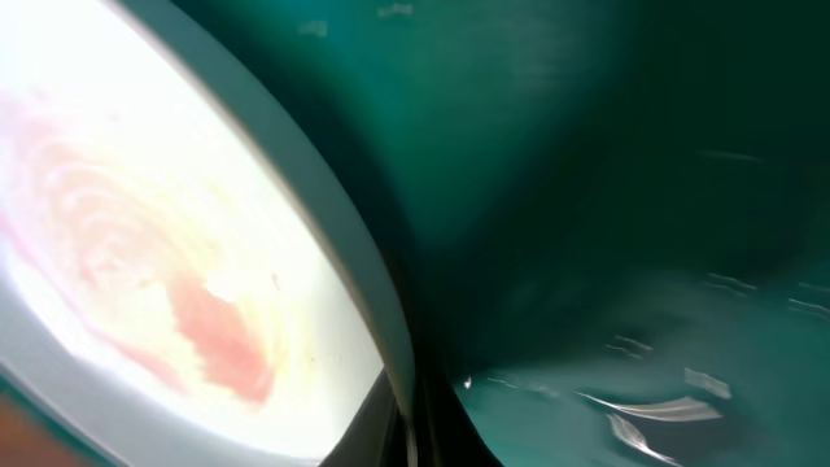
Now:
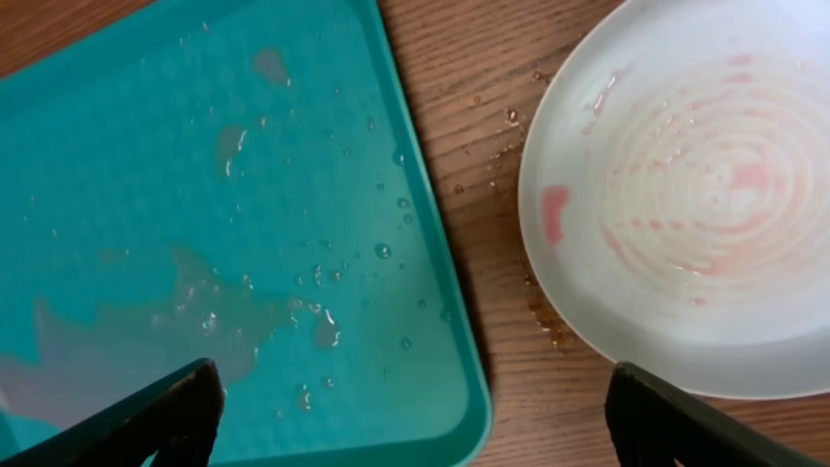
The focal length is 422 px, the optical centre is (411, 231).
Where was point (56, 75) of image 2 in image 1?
out of view
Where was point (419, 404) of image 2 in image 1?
out of view
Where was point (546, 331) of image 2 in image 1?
out of view
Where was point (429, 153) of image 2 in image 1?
out of view
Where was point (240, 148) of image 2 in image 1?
out of view
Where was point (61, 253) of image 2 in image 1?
out of view
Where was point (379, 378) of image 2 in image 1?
out of view
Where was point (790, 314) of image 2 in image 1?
out of view
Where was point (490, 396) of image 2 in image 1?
out of view
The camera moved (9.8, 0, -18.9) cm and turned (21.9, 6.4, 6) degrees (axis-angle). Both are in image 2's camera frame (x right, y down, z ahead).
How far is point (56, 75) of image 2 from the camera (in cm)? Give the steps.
Match in image 1: out of view, so can't triangulate
Depth by eye ≈ 26.4 cm
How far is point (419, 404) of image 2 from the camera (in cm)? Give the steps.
Match in image 1: out of view, so can't triangulate
Depth by eye ≈ 25.6 cm
